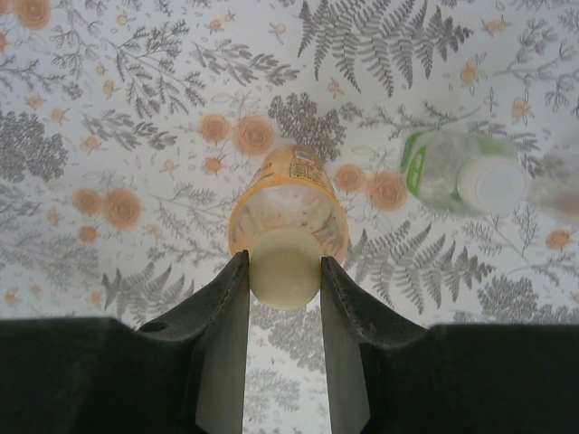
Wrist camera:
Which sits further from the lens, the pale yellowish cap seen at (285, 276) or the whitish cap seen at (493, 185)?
The whitish cap
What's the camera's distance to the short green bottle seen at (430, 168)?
Approximately 24.8 centimeters
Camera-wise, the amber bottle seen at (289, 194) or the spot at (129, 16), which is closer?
The amber bottle seen at (289, 194)
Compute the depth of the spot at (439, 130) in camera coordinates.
Approximately 34.1 centimeters
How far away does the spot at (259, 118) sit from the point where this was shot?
Approximately 35.9 centimeters
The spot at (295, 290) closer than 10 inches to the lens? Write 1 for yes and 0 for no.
1
